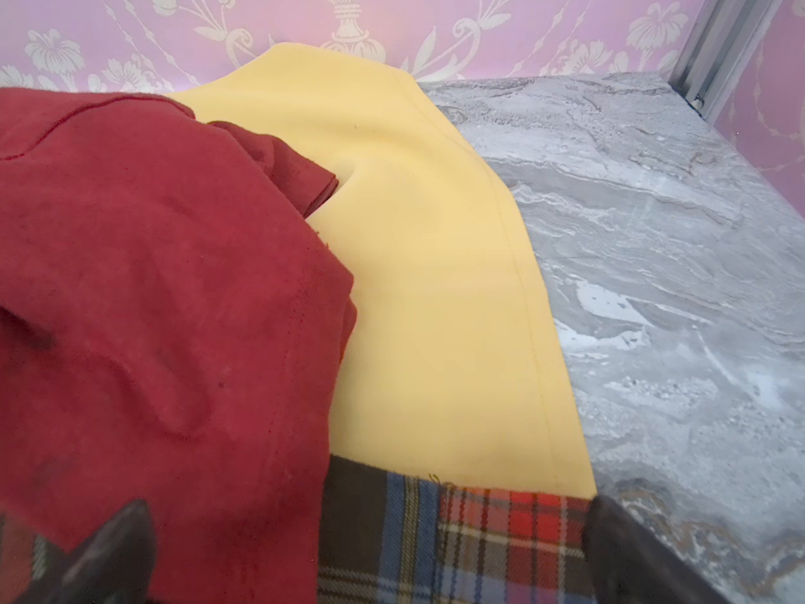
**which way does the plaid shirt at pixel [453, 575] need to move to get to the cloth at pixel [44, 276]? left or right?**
left

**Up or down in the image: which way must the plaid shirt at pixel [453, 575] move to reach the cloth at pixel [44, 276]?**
up

